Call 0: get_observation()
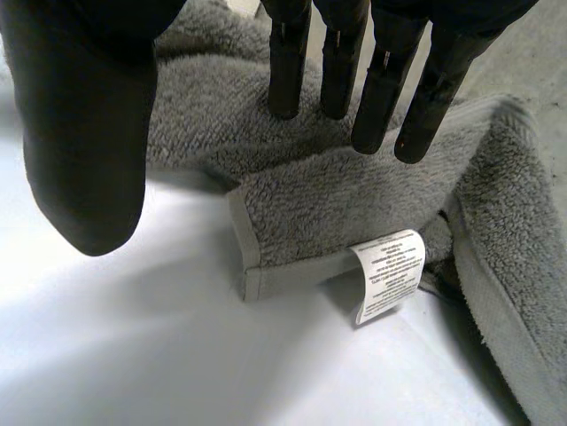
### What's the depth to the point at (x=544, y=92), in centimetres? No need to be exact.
Approximately 57 centimeters.

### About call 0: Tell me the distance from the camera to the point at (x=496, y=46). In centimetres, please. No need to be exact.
Around 61 centimeters.

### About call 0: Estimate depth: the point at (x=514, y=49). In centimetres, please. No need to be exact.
It's 59 centimeters away.

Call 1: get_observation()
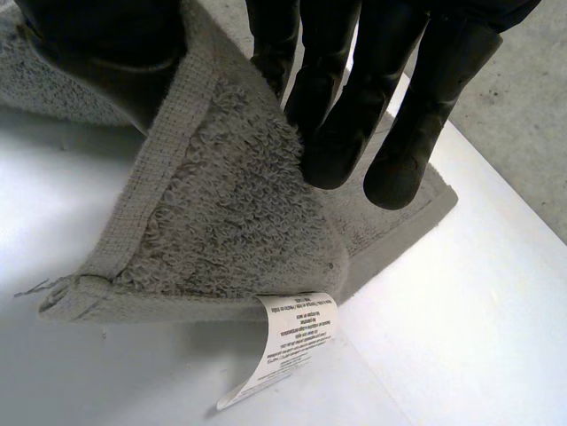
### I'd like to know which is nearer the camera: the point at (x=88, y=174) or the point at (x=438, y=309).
It's the point at (x=88, y=174).

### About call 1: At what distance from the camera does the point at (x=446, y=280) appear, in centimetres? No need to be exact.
Looks like 28 centimeters.

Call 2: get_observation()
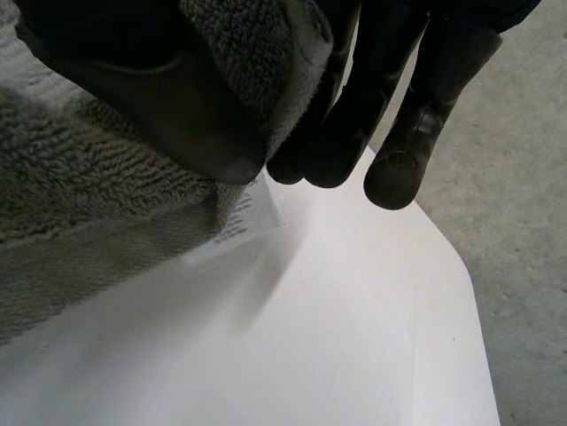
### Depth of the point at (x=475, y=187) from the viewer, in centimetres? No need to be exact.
Maybe 48 centimeters.

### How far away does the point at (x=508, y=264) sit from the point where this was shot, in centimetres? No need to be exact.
Its depth is about 51 centimeters.

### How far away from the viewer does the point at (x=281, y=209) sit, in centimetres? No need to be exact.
Looks like 24 centimeters.

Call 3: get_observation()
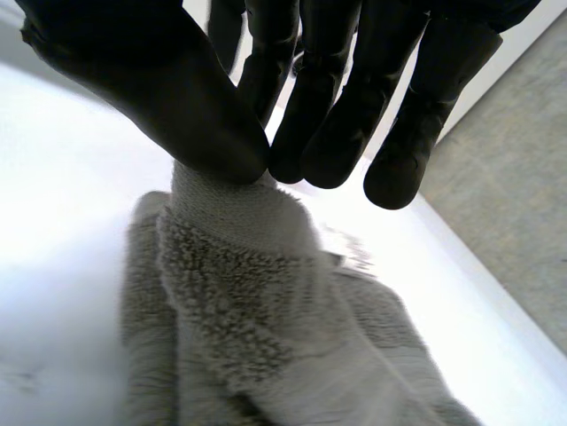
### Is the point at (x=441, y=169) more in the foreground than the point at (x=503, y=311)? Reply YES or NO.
NO

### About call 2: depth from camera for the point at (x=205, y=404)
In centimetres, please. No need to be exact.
I'd say 13 centimeters.

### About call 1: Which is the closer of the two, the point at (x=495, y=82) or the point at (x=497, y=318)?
the point at (x=497, y=318)

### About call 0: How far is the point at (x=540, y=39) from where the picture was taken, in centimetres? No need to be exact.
Looks like 57 centimeters.

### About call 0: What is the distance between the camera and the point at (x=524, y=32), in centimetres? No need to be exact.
It's roughly 58 centimeters from the lens.

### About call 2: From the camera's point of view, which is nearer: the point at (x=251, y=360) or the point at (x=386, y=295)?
The point at (x=251, y=360) is closest.

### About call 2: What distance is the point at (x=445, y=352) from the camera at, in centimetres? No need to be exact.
About 30 centimeters from the camera.

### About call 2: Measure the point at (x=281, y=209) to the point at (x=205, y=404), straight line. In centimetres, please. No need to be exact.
Around 14 centimeters.

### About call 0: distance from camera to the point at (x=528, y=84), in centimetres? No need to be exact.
I'd estimate 59 centimeters.

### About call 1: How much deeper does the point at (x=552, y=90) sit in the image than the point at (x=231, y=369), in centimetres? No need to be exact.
Close to 38 centimeters.

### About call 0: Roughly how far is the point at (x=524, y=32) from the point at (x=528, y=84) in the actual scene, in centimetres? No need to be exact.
About 9 centimeters.

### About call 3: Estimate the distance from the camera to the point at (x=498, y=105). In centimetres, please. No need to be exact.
Close to 73 centimeters.

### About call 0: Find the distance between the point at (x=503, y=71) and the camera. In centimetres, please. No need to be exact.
Roughly 61 centimeters from the viewpoint.

